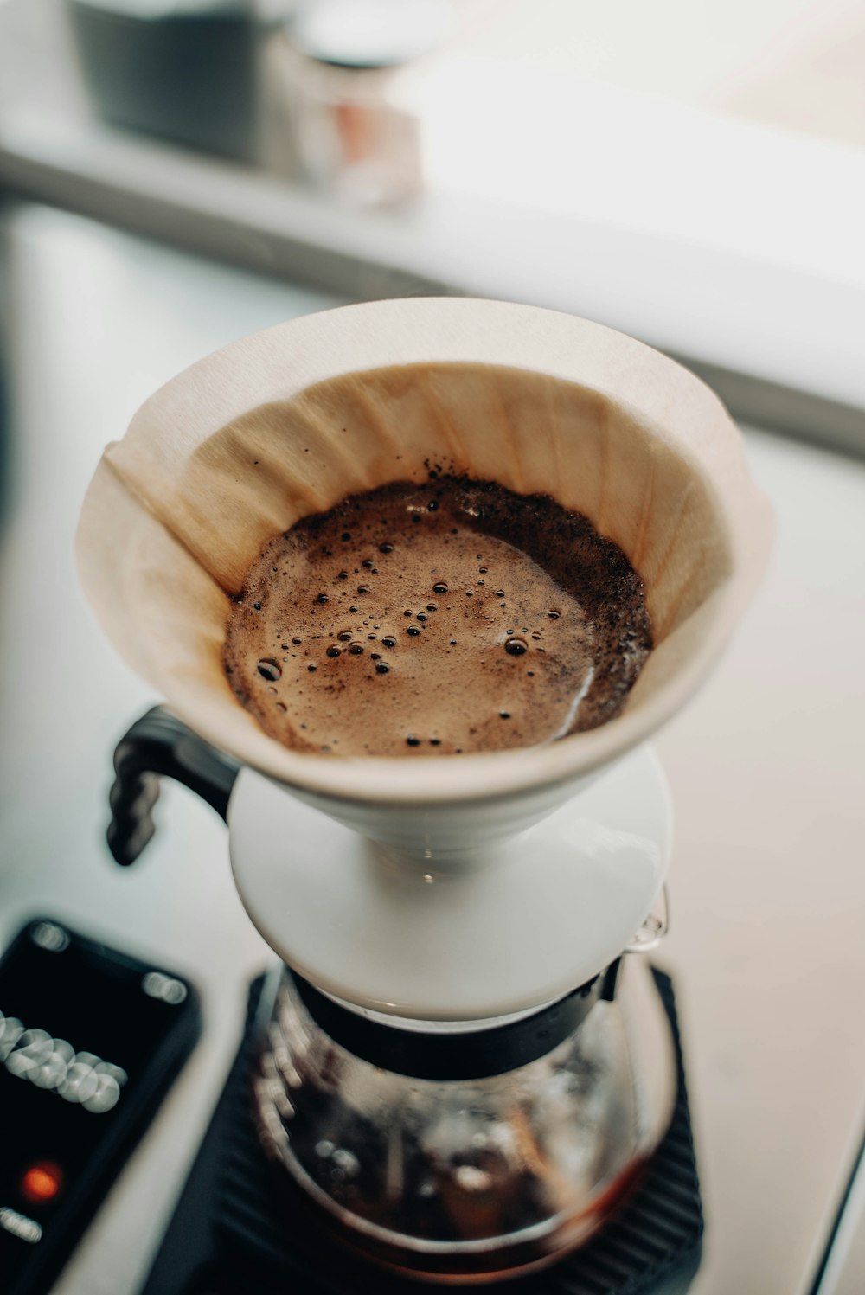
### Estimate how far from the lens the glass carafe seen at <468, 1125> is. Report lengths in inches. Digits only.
16.1

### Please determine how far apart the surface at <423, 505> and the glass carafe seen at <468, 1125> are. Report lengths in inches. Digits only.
6.2

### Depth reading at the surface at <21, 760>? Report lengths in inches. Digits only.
20.5

